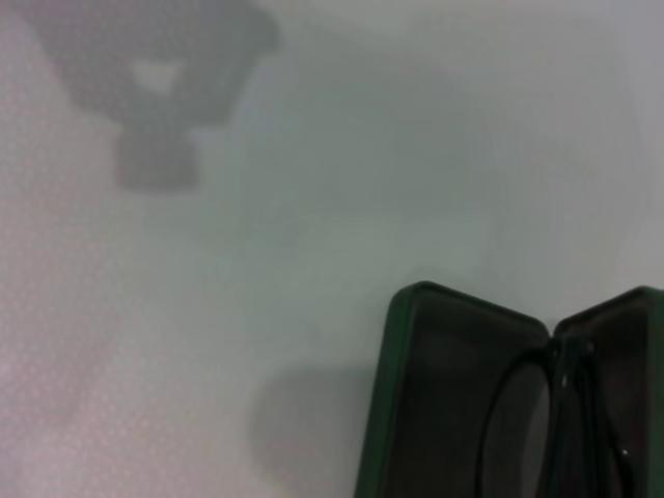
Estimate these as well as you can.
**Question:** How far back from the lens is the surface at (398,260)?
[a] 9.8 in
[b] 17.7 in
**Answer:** a

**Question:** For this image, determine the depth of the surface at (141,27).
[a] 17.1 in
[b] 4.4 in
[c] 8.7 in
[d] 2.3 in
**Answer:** c

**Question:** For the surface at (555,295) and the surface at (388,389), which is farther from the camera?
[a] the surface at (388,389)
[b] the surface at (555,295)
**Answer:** b

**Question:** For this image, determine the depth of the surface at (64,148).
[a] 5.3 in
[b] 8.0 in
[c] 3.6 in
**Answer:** b

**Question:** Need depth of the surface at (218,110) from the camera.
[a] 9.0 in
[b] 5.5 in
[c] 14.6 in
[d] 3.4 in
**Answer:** a

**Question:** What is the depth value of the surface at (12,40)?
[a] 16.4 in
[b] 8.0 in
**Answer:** b

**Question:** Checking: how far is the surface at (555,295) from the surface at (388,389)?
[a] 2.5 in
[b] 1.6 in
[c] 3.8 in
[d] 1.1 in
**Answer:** c

